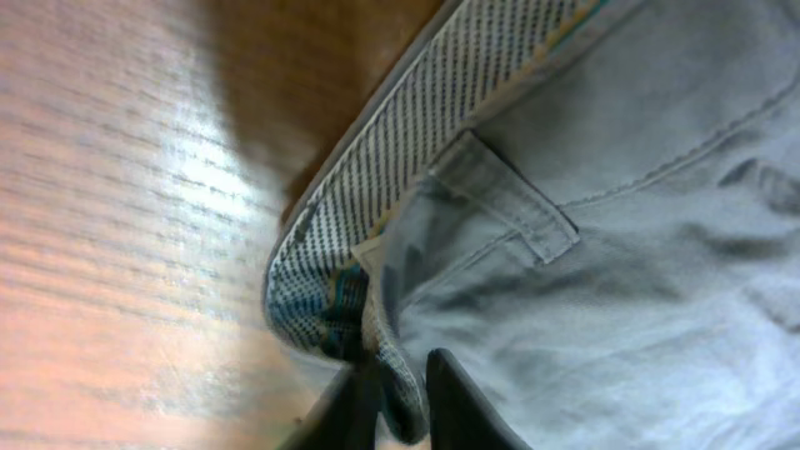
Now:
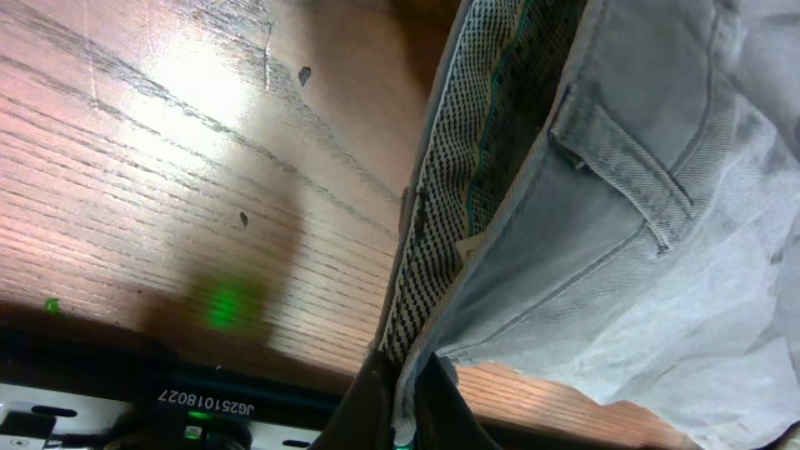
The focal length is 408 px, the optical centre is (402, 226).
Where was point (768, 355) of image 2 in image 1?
out of view
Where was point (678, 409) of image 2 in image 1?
out of view
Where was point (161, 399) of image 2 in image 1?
out of view
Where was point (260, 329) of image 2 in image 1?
out of view
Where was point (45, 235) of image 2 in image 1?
out of view
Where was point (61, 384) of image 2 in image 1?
out of view
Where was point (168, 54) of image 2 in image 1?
[180, 431]
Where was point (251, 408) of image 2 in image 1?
out of view
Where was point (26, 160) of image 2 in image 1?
out of view
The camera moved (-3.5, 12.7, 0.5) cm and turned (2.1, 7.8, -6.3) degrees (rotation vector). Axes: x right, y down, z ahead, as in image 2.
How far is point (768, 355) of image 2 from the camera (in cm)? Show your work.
Same point in image 1: out of view, so can't triangulate
Estimated depth ≈ 30.4 cm
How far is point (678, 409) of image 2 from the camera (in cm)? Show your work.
Same point in image 1: out of view, so can't triangulate
Estimated depth ≈ 33.4 cm
